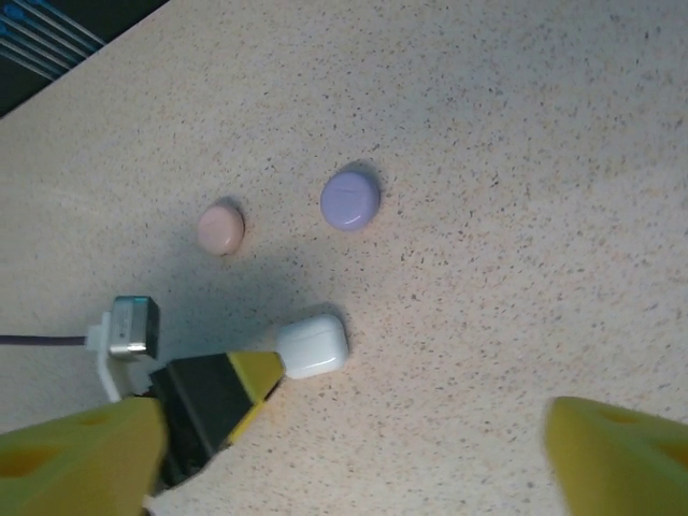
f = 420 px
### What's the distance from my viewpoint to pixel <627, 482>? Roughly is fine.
3 in or so.

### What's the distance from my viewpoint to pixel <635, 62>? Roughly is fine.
11 in or so.

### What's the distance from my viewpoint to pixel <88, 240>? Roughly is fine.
20 in or so.

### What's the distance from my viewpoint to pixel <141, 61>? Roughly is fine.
20 in or so.

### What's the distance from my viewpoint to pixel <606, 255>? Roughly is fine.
11 in or so.

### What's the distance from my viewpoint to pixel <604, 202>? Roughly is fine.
11 in or so.

